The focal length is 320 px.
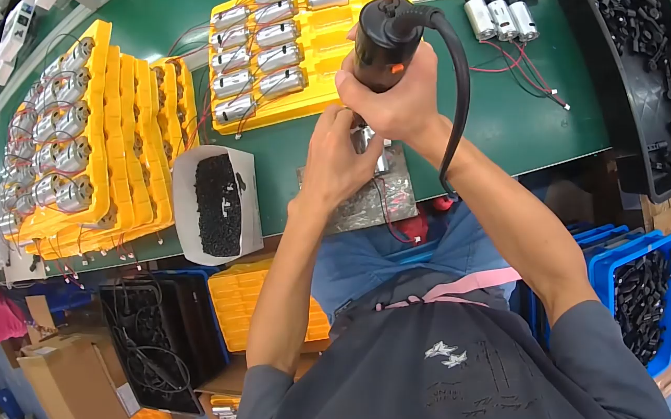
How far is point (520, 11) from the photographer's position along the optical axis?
1.158 ft

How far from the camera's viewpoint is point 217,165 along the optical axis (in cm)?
44.7

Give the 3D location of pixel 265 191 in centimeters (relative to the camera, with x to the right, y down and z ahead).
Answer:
(-10.3, -2.6, 46.5)

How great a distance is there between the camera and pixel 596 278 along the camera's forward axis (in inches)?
21.21

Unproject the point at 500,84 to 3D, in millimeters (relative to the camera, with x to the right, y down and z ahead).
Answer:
(238, -181, 396)

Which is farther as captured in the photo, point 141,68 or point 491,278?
point 491,278

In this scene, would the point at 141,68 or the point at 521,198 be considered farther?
the point at 141,68

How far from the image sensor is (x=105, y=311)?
739 mm

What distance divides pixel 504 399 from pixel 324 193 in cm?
26.9

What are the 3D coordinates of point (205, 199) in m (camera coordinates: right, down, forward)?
(-0.196, -0.011, 0.453)

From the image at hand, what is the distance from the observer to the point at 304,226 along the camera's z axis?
0.354 m

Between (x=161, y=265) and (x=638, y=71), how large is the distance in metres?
1.517

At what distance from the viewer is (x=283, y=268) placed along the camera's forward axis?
0.360 meters

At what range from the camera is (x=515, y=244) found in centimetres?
27.2

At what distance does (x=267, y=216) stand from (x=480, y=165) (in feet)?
1.010

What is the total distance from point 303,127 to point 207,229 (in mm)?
207

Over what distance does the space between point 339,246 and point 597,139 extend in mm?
499

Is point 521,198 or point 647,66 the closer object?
point 521,198

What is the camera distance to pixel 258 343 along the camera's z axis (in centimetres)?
36.2

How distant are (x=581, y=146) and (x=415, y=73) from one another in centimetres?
35.6

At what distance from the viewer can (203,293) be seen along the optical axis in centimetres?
90.2
